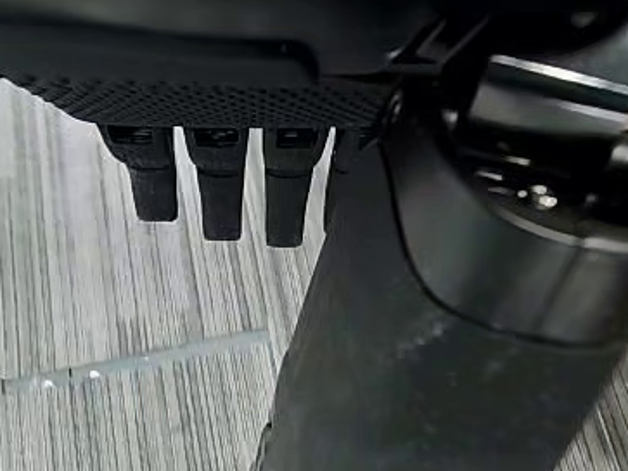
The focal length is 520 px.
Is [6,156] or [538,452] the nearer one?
[538,452]

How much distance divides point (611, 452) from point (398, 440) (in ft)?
1.90

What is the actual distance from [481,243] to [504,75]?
0.02 m

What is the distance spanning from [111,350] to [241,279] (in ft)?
0.53

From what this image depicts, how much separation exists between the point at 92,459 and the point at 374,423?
0.57 m

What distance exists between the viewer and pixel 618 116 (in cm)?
6.0

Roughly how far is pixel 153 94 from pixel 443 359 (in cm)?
5.6

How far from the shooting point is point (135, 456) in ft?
1.78

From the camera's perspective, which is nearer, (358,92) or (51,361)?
(358,92)

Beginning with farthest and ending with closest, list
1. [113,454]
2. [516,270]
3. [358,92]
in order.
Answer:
[113,454]
[358,92]
[516,270]

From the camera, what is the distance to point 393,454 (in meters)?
0.07

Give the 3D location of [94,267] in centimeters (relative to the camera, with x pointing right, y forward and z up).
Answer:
(-25.5, 59.0, -3.7)

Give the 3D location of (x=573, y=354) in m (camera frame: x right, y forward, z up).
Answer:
(0.027, 0.059, -0.012)

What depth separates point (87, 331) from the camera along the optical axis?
0.57m

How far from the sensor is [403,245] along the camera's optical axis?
0.196 ft

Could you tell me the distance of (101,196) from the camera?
61.1 centimetres

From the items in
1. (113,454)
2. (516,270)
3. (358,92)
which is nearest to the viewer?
(516,270)

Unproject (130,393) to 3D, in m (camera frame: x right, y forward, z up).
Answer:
(-0.198, 0.556, -0.170)

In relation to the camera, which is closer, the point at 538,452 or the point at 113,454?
the point at 538,452

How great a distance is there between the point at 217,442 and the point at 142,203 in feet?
1.47

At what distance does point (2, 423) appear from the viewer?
0.55 m

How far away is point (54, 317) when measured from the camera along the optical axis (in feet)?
1.89

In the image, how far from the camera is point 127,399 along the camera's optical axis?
1.822 ft
